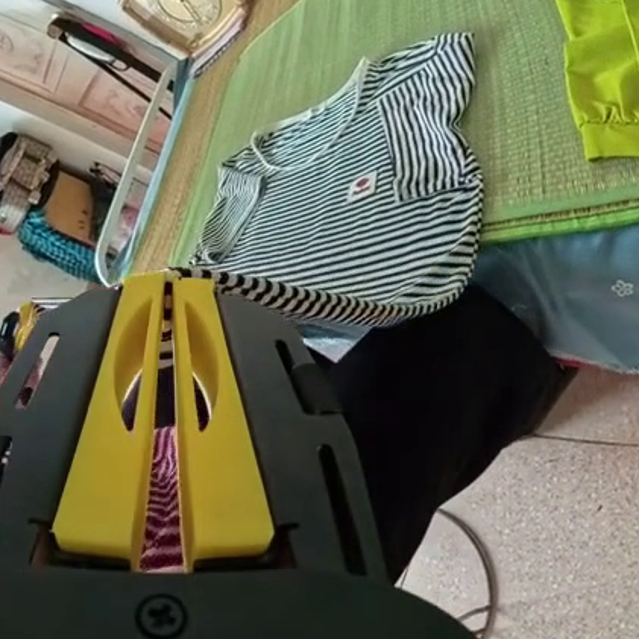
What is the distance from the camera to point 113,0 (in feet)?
3.355

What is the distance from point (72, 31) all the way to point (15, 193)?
110.6 centimetres

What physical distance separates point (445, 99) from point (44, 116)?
209.0cm

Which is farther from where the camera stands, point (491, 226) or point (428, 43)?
point (428, 43)

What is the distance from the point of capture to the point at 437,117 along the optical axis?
44.5 cm

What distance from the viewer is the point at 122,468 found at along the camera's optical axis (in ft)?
0.211

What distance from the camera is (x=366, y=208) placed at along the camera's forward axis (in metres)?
0.501

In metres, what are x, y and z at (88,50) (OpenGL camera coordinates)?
(-0.753, 0.973, -1.160)

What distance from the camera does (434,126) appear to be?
448mm

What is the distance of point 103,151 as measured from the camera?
196.2cm

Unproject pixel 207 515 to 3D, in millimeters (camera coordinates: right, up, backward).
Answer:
(-16, -32, -63)

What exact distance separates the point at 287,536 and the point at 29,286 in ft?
10.064

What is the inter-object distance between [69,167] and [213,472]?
9.019 feet

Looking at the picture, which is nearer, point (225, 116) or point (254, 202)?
point (254, 202)

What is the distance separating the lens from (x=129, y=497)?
6.1 centimetres

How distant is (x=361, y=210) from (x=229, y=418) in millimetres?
456

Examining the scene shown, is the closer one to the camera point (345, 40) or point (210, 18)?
point (345, 40)

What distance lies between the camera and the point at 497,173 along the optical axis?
39.2 centimetres

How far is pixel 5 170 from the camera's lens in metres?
1.686

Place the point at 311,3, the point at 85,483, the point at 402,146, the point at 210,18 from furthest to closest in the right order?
the point at 210,18
the point at 311,3
the point at 402,146
the point at 85,483

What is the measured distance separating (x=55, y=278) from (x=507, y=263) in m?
2.944

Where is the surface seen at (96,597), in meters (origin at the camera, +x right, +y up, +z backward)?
(-0.025, -0.037, -0.043)

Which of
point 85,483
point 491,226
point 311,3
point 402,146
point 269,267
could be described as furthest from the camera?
point 311,3
